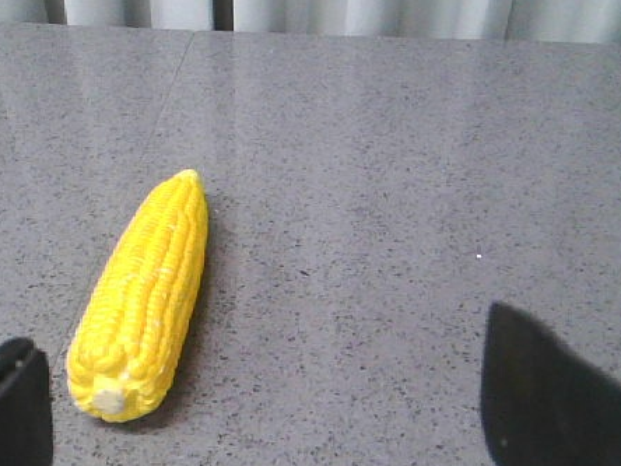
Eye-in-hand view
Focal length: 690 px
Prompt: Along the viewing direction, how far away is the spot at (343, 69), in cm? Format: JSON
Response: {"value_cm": 62}

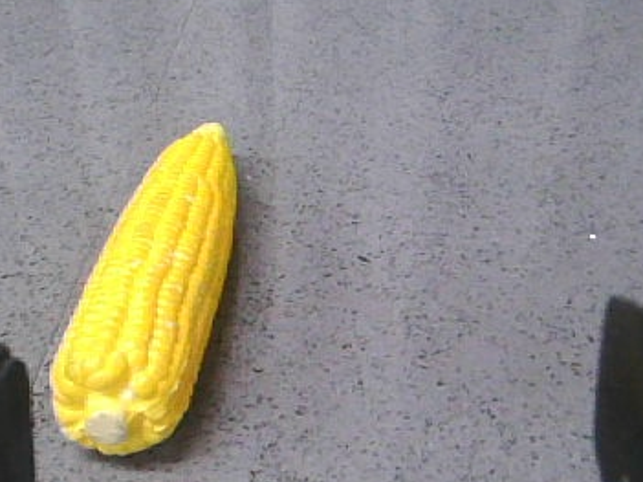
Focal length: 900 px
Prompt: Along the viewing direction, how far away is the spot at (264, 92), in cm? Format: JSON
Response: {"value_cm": 51}

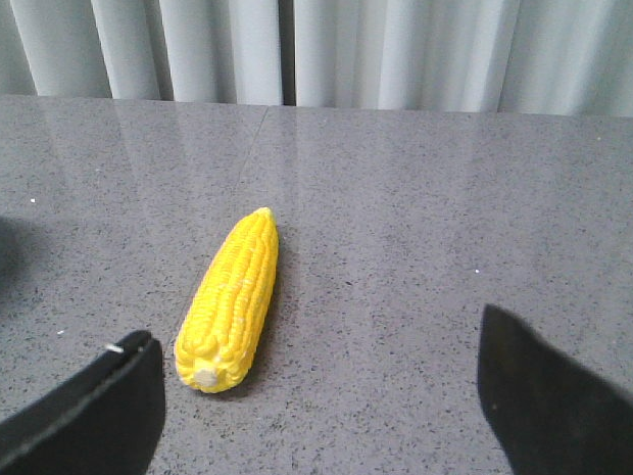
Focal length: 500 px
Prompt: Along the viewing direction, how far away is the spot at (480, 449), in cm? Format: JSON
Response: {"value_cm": 29}

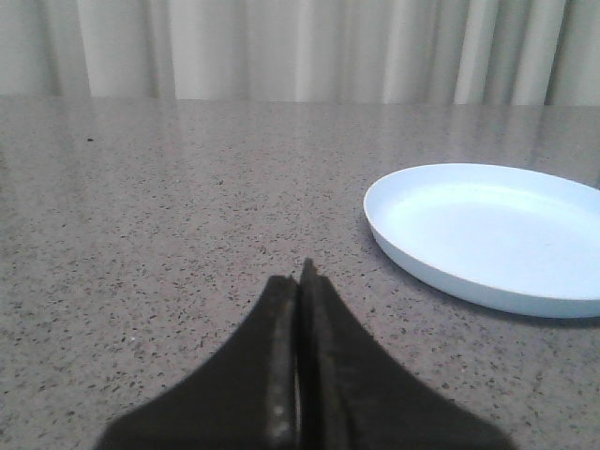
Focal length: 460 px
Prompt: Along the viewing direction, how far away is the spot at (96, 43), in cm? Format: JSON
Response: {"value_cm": 66}

